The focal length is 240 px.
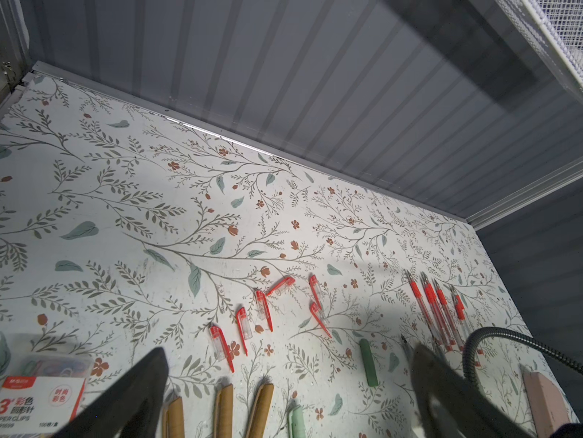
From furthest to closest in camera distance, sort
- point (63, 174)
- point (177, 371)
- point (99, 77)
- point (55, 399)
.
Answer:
1. point (99, 77)
2. point (63, 174)
3. point (177, 371)
4. point (55, 399)

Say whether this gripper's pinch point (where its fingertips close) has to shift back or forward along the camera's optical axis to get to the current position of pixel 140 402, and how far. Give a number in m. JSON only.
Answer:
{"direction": "back", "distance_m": 0.017}

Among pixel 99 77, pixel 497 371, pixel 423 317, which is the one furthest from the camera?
pixel 497 371

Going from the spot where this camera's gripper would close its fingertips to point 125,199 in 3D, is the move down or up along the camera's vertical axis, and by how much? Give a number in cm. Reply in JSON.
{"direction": "up", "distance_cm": 7.3}

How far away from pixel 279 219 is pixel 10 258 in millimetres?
312

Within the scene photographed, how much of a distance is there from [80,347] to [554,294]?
1035 mm

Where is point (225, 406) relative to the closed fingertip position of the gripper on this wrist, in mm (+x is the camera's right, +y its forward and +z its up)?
(-65, 151, -127)

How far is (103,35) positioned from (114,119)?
11.3 centimetres

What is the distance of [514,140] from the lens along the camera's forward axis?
1.968ft

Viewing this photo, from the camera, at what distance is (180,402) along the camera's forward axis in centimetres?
23.1

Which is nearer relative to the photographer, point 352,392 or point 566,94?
point 352,392

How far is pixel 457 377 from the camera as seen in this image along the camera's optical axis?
0.249 ft

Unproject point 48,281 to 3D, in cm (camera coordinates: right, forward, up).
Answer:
(-23.5, 23.1, -5.6)

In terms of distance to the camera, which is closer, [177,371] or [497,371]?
[177,371]

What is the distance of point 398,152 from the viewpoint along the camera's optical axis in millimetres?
593

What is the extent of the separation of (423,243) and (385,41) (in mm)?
433

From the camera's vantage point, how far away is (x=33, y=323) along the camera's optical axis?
0.213m

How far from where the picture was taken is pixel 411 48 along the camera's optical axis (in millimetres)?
407

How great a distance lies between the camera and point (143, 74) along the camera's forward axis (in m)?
0.393

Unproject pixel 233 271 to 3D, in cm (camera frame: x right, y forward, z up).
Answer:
(-7.9, 33.2, -6.7)

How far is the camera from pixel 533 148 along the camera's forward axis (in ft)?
2.063

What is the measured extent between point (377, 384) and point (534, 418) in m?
0.420

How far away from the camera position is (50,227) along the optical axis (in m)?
0.252

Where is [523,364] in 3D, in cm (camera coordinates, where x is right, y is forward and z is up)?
(53.6, 57.8, -31.5)

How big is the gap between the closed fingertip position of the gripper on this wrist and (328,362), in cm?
28.1

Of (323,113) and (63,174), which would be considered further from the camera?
(323,113)

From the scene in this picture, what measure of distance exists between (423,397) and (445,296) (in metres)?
0.569
